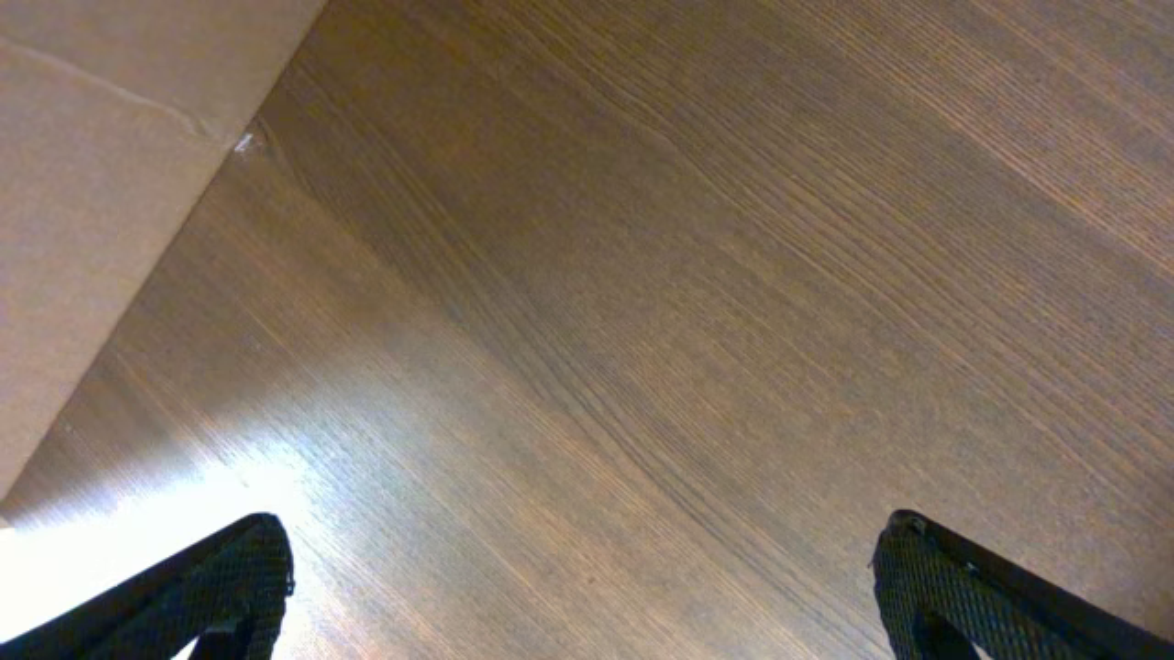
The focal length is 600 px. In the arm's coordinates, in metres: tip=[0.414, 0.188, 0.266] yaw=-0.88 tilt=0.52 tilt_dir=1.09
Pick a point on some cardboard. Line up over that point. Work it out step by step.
Cardboard: pixel (136, 76)
Spot straight below the gripper: (686, 395)
Error right in the image ≈ -0.329 m
Error up in the image ≈ 0.194 m
Image right, in the arm's axes = (cos(yaw), sin(yaw)) = (cos(-0.88), sin(-0.88)) = (0.637, -0.771)
Image up, in the arm's axes = (-sin(yaw), cos(yaw)) = (0.771, 0.637)
Move = error right × image right + error up × image up = -0.329 × (0.637, -0.771) + 0.194 × (0.771, 0.637) = (-0.060, 0.377) m
New position = tip + move = (0.414, 0.188) + (-0.060, 0.377) = (0.354, 0.565) m
Length of the move = √((-0.060)² + 0.377²) = 0.382 m
Lined up before the move (within 0.02 m)? 0.382 ≥ 0.02, so no
